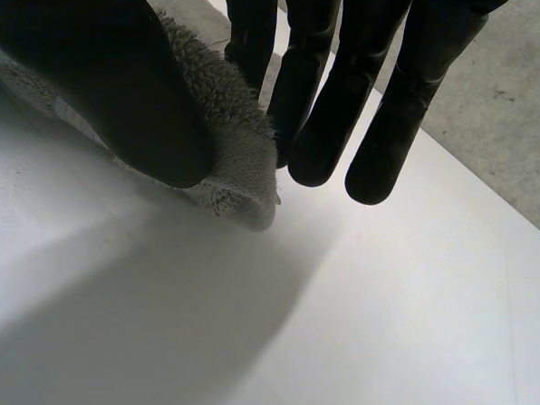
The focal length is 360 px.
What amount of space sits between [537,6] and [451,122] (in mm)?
175

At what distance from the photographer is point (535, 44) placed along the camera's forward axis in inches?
19.09

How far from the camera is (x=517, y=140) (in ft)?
1.747

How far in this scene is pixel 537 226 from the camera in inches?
21.98

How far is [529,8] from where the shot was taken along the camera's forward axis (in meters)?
0.475

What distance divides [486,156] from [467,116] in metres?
0.070

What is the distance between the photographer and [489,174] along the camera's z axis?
56.6 cm

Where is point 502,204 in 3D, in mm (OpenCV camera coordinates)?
(347, 2, 539)

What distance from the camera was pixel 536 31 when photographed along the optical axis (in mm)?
479

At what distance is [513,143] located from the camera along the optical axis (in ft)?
1.762

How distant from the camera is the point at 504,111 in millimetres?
528

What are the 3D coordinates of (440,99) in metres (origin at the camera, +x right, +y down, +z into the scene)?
(0.268, -0.163, 0.562)

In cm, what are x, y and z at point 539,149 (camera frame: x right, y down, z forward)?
(39.2, -7.8, 52.4)

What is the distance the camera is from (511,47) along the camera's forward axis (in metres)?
0.498
